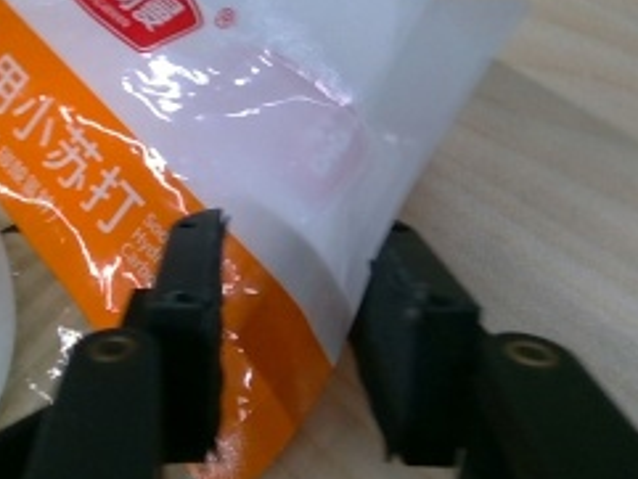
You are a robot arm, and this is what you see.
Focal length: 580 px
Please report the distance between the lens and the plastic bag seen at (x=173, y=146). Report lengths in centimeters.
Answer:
12.6 centimeters.
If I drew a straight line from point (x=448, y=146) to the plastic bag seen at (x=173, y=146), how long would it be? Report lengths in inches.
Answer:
2.5 inches.
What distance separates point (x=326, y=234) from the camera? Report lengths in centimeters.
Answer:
9.8 centimeters.
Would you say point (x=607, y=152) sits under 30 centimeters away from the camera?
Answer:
Yes.
